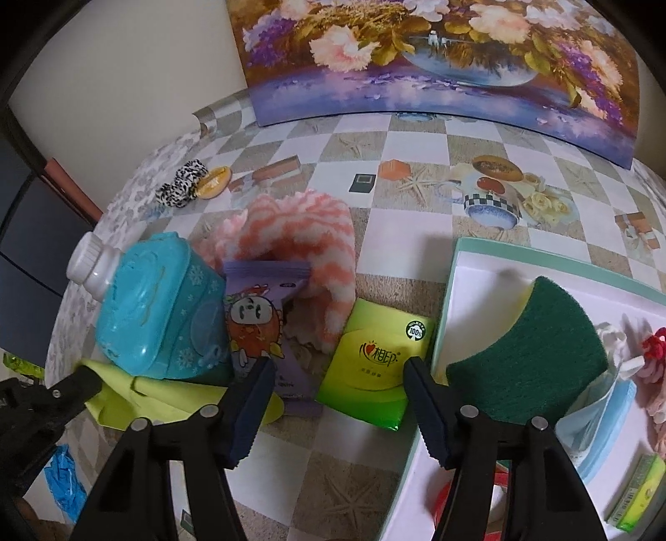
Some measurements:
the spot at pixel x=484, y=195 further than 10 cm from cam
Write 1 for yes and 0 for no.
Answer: 1
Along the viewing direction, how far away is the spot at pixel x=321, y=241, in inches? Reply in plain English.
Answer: In this image, the depth of the spot at pixel x=321, y=241 is roughly 5.3 in.
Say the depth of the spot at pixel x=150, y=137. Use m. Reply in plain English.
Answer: The spot at pixel x=150, y=137 is at a depth of 0.468 m.
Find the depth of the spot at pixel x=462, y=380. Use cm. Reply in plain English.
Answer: Relative to the camera, the spot at pixel x=462, y=380 sits at a depth of 10.3 cm.
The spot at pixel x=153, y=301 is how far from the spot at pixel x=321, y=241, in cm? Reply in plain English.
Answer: The spot at pixel x=153, y=301 lies at a distance from the spot at pixel x=321, y=241 of about 9.4 cm.
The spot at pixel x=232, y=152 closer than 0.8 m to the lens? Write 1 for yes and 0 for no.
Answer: 1
